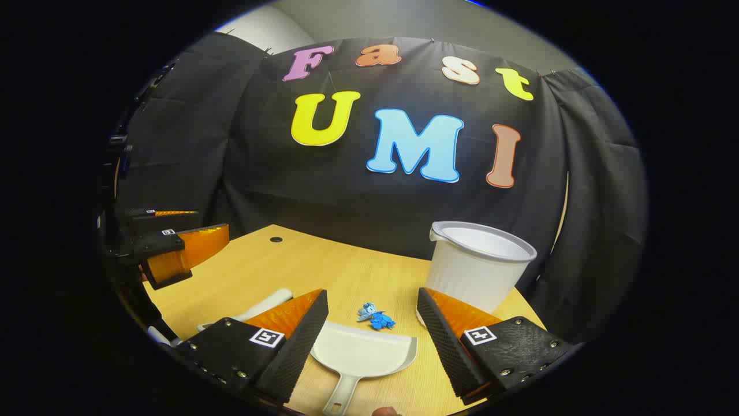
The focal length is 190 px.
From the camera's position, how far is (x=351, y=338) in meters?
0.29

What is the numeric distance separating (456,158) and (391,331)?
66.3cm

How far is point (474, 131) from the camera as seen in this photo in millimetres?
572

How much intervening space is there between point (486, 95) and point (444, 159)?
414mm

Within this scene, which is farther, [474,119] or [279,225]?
[279,225]

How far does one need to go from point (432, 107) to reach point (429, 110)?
0.076 ft

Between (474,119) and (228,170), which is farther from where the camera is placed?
(228,170)

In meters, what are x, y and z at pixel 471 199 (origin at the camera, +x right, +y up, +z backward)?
(0.392, 0.057, -0.643)

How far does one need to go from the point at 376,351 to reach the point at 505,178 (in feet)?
2.52

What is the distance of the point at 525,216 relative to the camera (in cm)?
59.6

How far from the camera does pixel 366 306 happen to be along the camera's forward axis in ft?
1.20

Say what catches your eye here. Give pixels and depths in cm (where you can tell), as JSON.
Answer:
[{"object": "dustpan", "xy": [361, 355]}, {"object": "trash", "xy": [375, 319], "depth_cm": 33.0}]

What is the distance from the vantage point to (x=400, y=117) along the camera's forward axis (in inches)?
24.30

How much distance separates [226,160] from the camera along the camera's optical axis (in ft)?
2.65

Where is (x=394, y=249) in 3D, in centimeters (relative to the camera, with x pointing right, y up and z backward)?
(10.0, -17.5, -75.9)

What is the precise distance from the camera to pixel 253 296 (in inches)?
13.12

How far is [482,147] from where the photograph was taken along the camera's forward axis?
58.0cm

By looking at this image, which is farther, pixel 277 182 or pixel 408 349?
pixel 277 182
